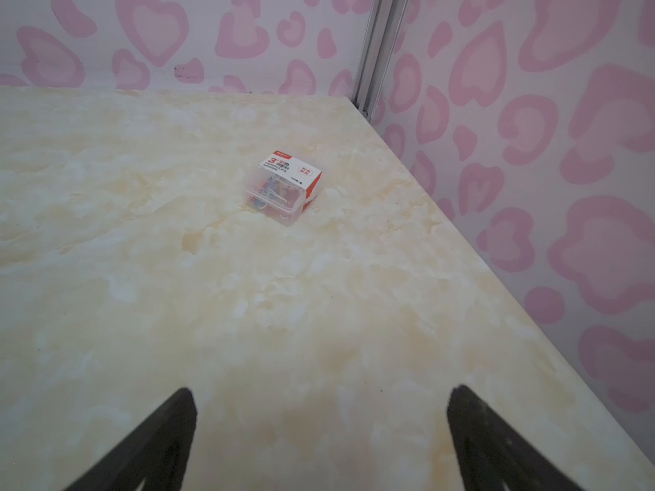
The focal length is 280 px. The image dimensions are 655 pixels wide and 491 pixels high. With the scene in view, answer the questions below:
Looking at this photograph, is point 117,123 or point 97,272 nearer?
point 97,272

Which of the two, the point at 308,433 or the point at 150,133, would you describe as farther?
the point at 150,133

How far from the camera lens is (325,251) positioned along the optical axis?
8.84 inches

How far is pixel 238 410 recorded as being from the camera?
0.142 metres

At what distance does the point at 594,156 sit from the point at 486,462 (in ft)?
0.861

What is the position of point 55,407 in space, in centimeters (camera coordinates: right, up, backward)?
(-13.1, -7.3, -12.7)

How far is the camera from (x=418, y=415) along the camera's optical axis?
0.160m

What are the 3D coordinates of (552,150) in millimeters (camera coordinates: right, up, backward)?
(202, 80, -255)

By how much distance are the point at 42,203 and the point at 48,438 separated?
15.9cm

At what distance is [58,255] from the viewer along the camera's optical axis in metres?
0.175

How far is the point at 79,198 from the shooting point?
0.207m

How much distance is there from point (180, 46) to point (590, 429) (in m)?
0.517

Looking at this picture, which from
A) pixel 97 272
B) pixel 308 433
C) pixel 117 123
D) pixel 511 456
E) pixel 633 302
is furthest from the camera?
pixel 117 123

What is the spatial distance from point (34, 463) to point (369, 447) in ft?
0.500

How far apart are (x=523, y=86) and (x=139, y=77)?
440 millimetres

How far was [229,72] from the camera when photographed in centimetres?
38.3

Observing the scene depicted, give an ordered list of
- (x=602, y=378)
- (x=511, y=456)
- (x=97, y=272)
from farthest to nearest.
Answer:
(x=602, y=378) > (x=97, y=272) > (x=511, y=456)

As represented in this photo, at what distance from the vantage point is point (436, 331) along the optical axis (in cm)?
19.8

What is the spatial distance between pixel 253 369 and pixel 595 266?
0.283 meters

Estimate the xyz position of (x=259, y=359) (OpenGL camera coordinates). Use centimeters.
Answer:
(-4.0, -6.3, -16.0)

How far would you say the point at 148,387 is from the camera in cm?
14.0

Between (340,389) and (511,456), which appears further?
(340,389)

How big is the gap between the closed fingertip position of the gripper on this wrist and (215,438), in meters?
0.075

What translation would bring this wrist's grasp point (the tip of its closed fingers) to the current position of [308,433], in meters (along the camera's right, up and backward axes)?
(-0.006, -0.041, -0.049)

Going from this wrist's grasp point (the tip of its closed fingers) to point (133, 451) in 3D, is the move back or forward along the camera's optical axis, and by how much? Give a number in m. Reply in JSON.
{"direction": "back", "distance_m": 0.029}

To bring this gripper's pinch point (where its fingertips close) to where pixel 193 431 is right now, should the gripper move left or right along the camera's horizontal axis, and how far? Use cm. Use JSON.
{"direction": "left", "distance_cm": 4.2}

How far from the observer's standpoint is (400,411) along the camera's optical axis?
0.159m
